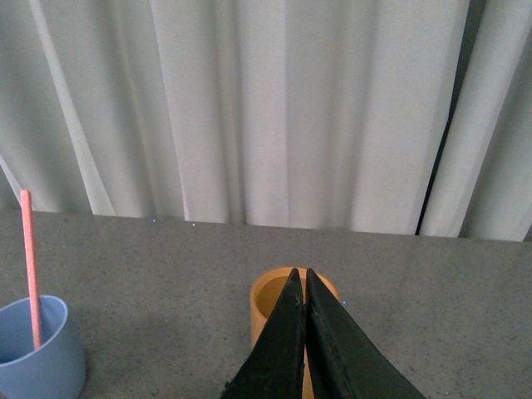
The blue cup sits 32cm from the gripper's fingertips.
